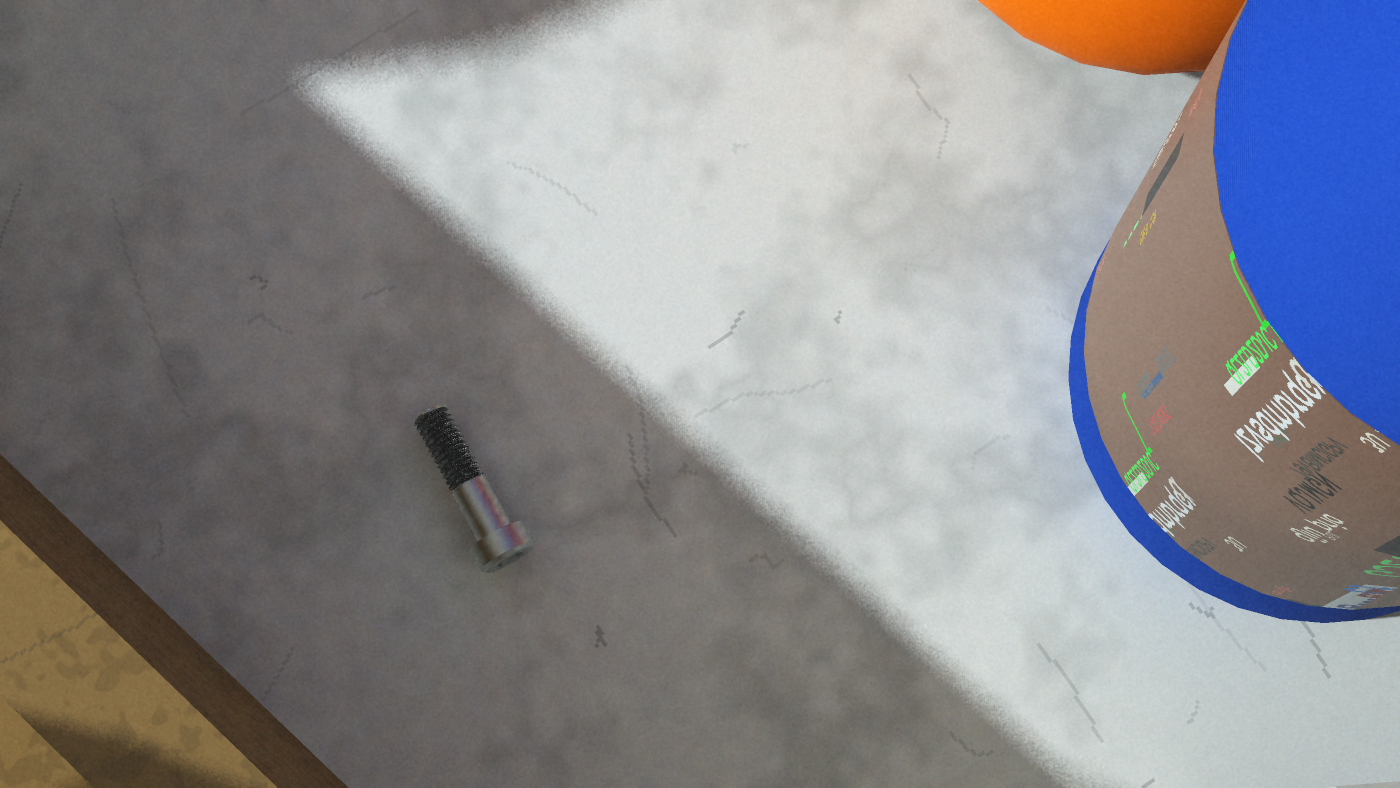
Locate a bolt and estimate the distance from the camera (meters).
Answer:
[473, 493], 0.319 meters

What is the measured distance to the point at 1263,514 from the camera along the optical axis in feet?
0.89

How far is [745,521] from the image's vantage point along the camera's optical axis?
0.32 metres

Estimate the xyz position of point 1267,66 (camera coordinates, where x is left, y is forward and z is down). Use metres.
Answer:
(-0.048, 0.214, -0.028)

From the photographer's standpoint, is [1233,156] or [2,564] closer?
[1233,156]

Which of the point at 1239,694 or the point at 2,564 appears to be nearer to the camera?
the point at 2,564

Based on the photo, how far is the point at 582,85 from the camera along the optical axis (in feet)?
1.10

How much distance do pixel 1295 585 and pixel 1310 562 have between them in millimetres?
16

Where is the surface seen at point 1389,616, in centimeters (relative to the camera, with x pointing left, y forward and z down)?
(-8.8, 32.1, 2.8)

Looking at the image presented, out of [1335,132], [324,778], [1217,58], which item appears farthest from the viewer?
[324,778]

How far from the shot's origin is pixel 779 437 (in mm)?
326

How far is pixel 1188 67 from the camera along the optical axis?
1.014ft

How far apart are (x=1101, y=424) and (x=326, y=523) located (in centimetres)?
10.0

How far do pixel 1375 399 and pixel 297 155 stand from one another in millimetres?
165

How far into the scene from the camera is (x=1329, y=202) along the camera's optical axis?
0.682 ft

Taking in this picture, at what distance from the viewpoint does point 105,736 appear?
0.24m

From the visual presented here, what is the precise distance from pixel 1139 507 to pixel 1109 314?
30 millimetres

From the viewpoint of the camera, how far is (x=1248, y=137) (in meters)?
0.22
